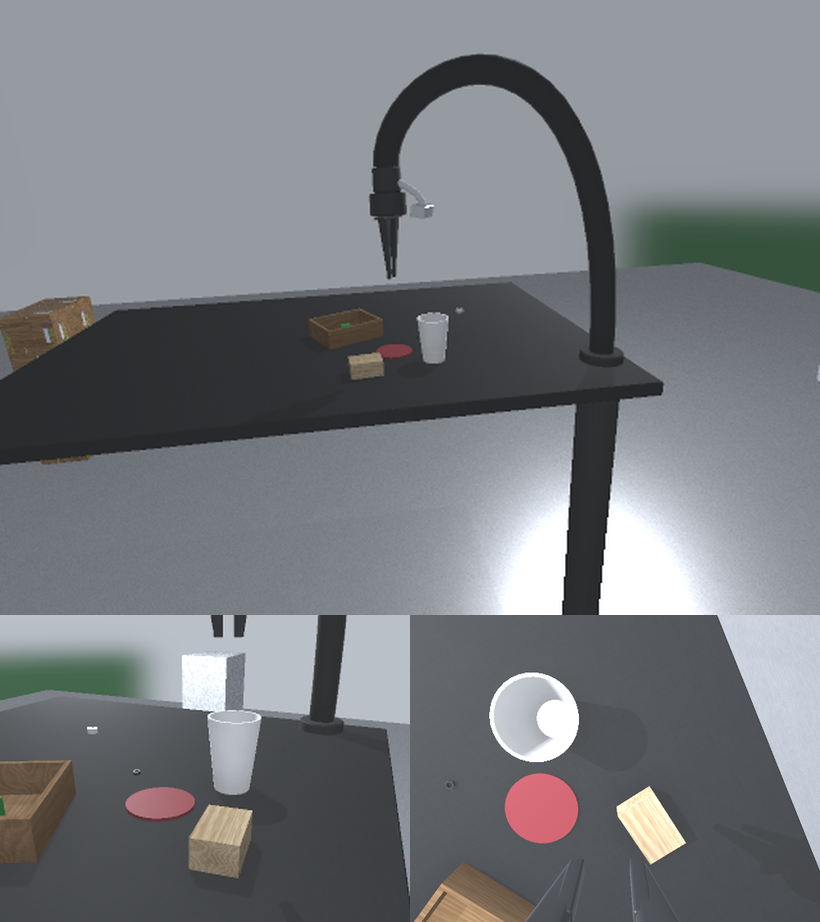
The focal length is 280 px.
What's the distance to the cup seen at <534, 717> from the camera position?
0.303 meters
Along the viewing direction, how far away is the nut seen at <447, 784>?
0.322 meters
Tell me how far into the scene the block seen at <650, 825> sits, measured from the camera.
0.305 meters
Depth reading at the coaster seen at <541, 808>?
0.328 meters
What's the z-distance of the point at <746, 675> from the camera?
1.209 meters
What distance is the point at <475, 792> from the camera at?
0.327 meters
